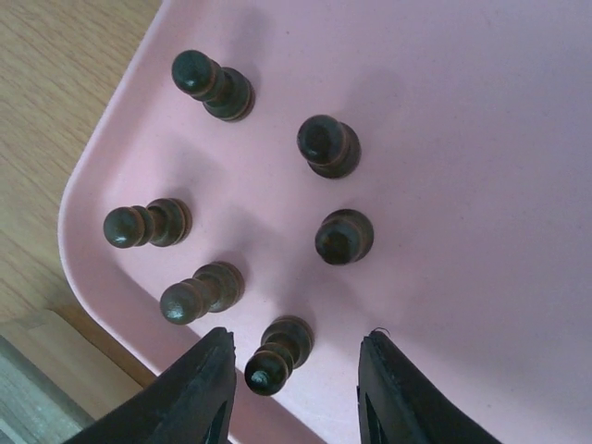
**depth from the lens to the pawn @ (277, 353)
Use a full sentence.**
In camera coordinates, the pawn @ (277, 353) has a depth of 9.3 cm.

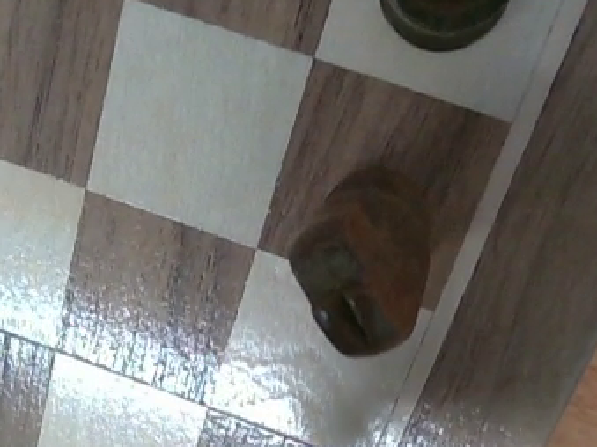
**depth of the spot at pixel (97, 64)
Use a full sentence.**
In camera coordinates, the spot at pixel (97, 64) has a depth of 10.9 cm.

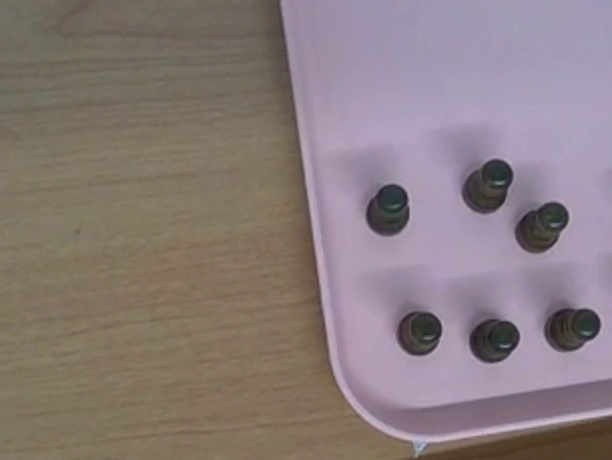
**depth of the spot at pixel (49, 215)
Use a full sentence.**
In camera coordinates, the spot at pixel (49, 215) has a depth of 29.2 cm.

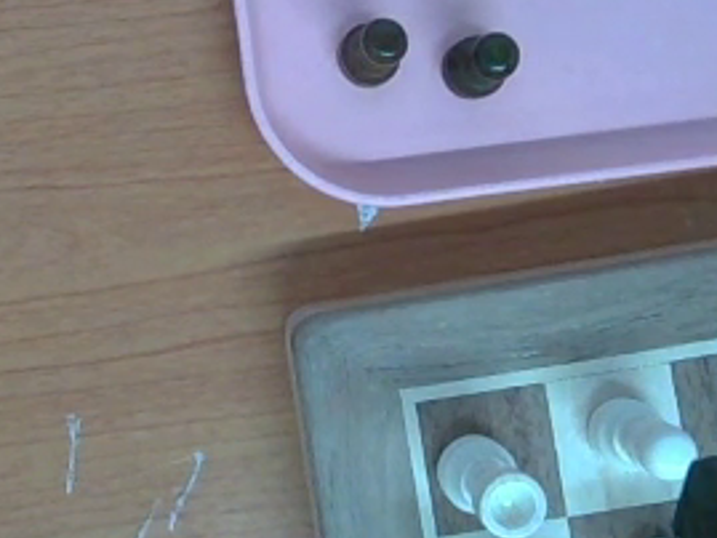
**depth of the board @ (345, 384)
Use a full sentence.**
In camera coordinates, the board @ (345, 384) has a depth of 24.5 cm.

